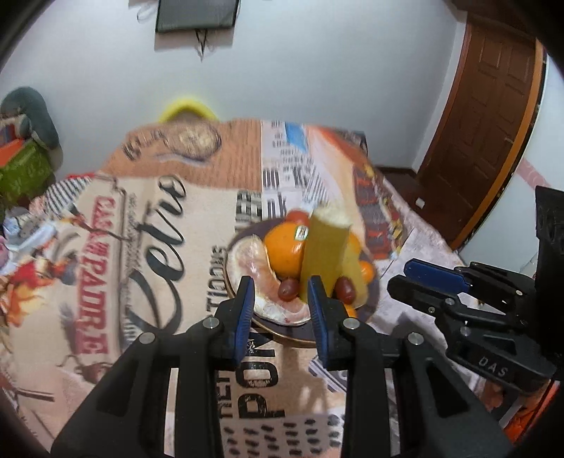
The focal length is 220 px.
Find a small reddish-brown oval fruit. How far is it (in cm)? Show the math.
Pixel: (288, 290)
Edges: (288, 278), (288, 301)
Apparent size = 301 - 278 = 23 px
Actual size ≈ 2.3 cm
Distance from the camera = focal length · actual size / apparent size = 220 · 2.3 / 23 = 22.0 cm
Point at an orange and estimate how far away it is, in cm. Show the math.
Pixel: (284, 242)
Edges: (278, 277), (287, 221)
Apparent size = √((287 - 278)² + (277 - 221)²) = 57 px
Actual size ≈ 6.1 cm
Distance from the camera = focal length · actual size / apparent size = 220 · 6.1 / 57 = 23.5 cm
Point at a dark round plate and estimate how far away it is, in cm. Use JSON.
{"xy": [294, 336], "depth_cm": 18.2}
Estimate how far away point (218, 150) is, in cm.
42.1
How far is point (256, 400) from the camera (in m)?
0.149
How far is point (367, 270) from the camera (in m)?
0.242
